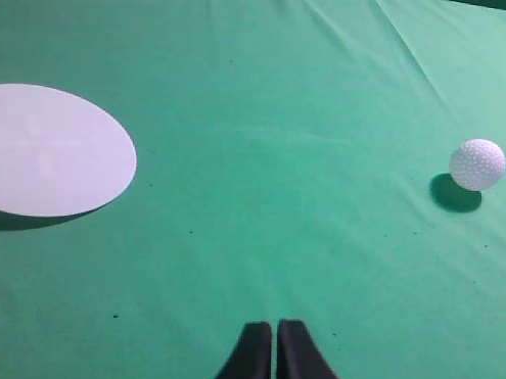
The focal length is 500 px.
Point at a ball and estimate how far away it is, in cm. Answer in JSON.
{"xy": [478, 160], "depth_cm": 37.3}
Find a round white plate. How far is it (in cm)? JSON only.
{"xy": [31, 150], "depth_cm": 30.7}
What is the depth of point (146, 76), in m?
0.407
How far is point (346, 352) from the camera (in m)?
0.270
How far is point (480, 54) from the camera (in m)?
0.596
